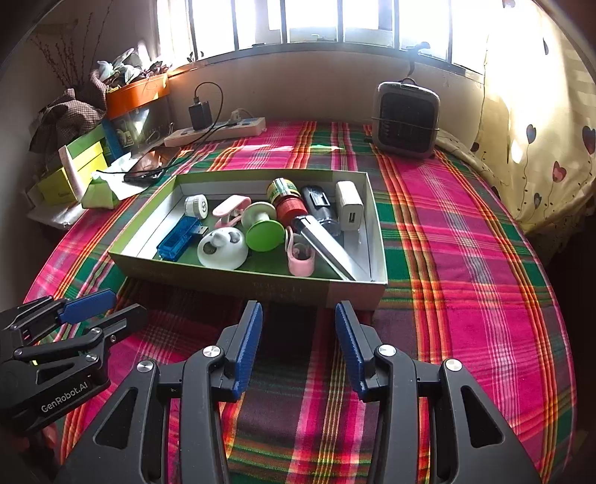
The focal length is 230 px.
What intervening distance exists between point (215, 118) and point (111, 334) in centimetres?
64.7

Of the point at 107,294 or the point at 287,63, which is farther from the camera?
the point at 287,63

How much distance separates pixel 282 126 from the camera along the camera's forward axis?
0.484 metres

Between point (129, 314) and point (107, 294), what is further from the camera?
point (107, 294)

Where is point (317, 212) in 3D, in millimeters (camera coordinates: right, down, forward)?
(19, -34, 204)

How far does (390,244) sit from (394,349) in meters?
0.144

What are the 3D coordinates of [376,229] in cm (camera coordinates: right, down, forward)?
(6.4, -1.6, 17.5)

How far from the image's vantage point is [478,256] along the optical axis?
18.5 centimetres

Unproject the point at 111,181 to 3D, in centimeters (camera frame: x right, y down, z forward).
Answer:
(-29.4, -10.9, 26.5)

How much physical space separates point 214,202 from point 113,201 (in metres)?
0.200

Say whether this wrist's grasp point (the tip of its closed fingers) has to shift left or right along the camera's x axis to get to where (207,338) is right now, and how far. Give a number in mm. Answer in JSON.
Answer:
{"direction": "left", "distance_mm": 65}

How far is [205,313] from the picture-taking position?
163 mm

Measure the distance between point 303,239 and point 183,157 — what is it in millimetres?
365

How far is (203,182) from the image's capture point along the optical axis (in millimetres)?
264

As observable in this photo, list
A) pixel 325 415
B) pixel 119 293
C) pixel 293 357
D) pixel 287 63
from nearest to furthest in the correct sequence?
pixel 325 415 < pixel 293 357 < pixel 119 293 < pixel 287 63

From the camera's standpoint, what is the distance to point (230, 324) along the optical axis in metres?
0.156

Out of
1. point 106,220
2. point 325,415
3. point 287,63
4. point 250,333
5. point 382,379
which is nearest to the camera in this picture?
point 382,379

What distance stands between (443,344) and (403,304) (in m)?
0.045

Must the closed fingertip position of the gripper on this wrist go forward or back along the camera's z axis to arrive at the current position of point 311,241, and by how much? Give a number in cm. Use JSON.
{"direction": "forward", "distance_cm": 4.5}

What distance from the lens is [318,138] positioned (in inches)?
16.14

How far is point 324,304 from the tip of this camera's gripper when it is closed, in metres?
0.033

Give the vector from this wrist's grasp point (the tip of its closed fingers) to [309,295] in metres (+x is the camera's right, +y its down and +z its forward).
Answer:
(0.008, -0.006, 0.020)

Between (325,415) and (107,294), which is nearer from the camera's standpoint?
(325,415)

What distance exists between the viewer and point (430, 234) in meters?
0.210

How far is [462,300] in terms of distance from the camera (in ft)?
0.505

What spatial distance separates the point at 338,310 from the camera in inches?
4.37

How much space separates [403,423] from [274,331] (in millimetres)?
118
